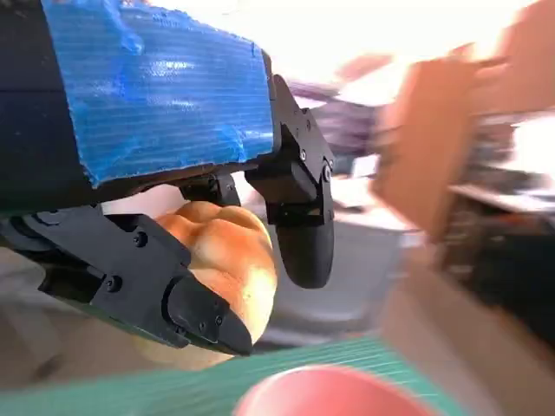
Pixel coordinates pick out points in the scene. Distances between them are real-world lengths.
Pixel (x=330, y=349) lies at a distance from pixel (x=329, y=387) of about 0.20m.
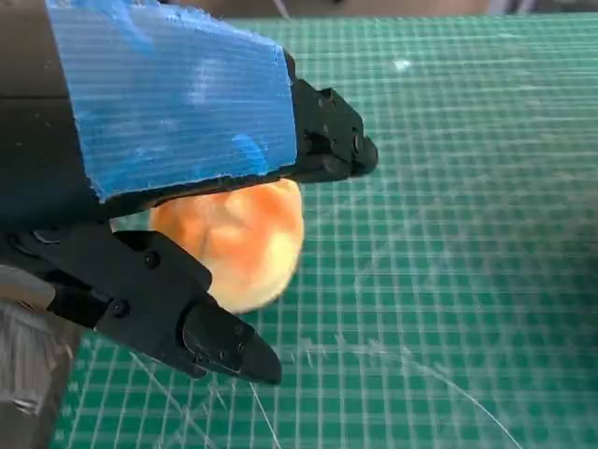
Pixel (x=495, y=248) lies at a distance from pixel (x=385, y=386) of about 0.09m.
